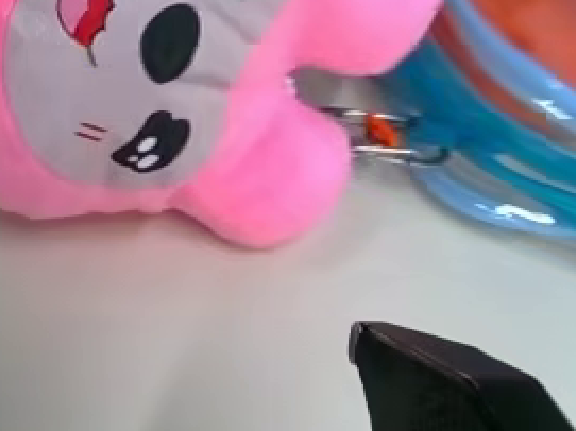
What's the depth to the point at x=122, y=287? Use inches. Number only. 7.2
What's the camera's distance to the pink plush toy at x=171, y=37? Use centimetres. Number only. 14.6
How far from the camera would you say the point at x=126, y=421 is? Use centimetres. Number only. 16.7
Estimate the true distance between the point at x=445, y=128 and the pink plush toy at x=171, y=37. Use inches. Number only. 3.4
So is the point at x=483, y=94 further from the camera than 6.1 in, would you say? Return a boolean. True
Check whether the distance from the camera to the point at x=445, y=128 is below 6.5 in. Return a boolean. False
